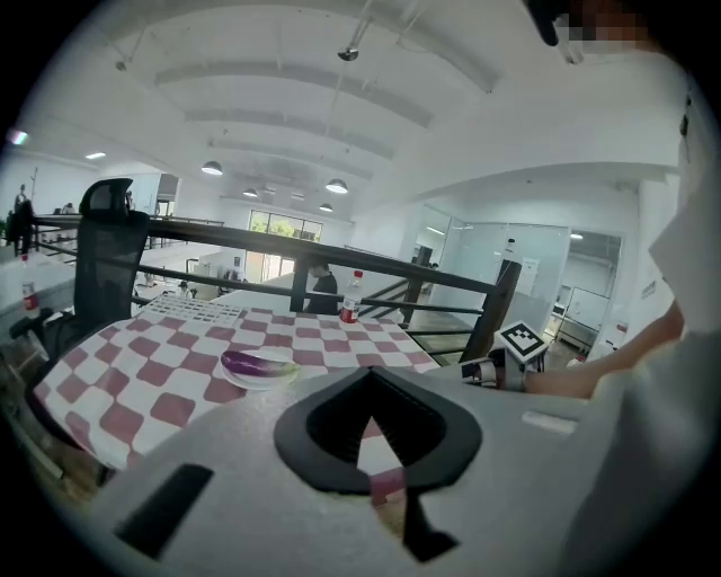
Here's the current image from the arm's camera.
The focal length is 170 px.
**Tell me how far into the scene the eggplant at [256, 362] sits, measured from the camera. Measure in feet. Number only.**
1.1

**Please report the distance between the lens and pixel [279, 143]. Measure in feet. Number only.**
11.8

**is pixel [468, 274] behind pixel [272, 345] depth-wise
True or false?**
True.

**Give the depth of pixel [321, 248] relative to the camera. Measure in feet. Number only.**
2.4

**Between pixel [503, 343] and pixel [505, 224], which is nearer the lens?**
pixel [503, 343]

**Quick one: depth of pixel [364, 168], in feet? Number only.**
15.0

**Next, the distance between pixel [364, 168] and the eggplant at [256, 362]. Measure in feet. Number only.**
18.7

